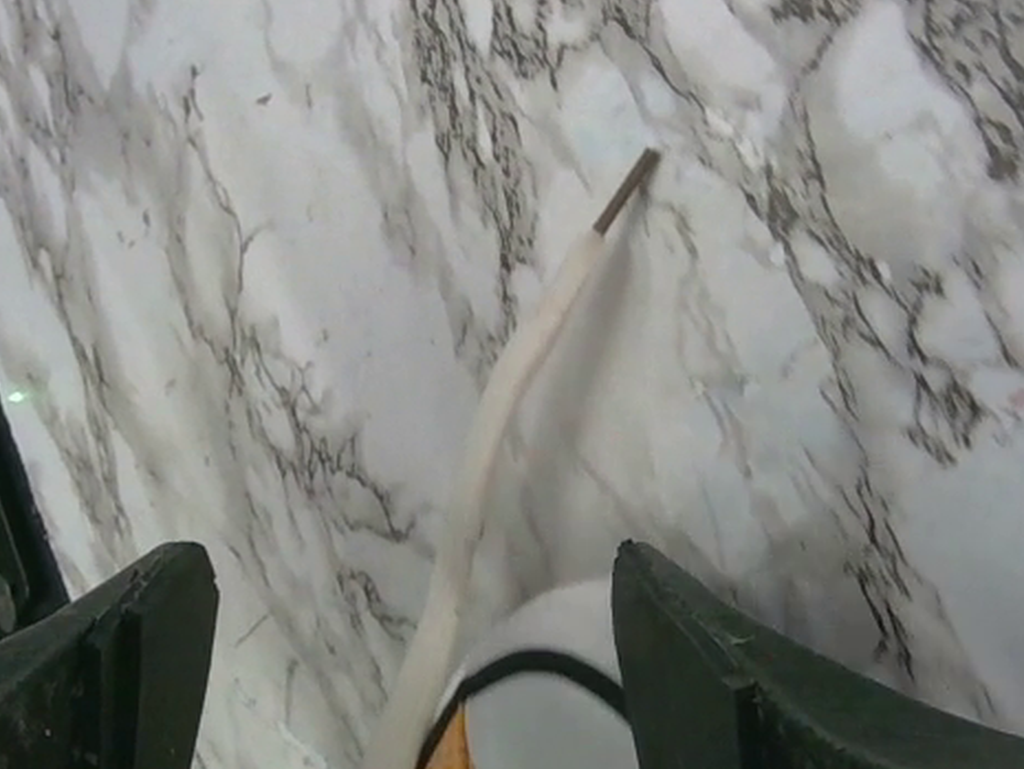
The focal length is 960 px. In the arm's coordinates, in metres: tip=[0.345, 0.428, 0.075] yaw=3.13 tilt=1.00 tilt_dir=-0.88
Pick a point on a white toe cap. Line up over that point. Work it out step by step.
White toe cap: pixel (573, 752)
Going straight down, the gripper lands at: (626, 495)
Offset right in the picture ≈ 0.010 m, after correcting for the viewing angle (in raw pixels, the point is left of the landing spot)
Offset up in the picture ≈ -0.040 m
Picture right, in the arm's axes = (cos(yaw), sin(yaw)) = (cos(3.13), sin(3.13)) = (-1.000, 0.012)
Picture up, in the arm's axes = (-sin(yaw), cos(yaw)) = (-0.012, -1.000)
Move = offset right * picture right + offset up * picture up = 0.010 * (-1.000, 0.012) + (-0.040) * (-0.012, -1.000) = (-0.010, 0.040) m
Target = tip + move = (0.345, 0.428) + (-0.010, 0.040) = (0.335, 0.468) m
Distance to move = sqrt((-0.010)^2 + 0.040^2) = 0.041 m
Lined up before moving (within 0.02 m)? 0.041 >= 0.02, so no
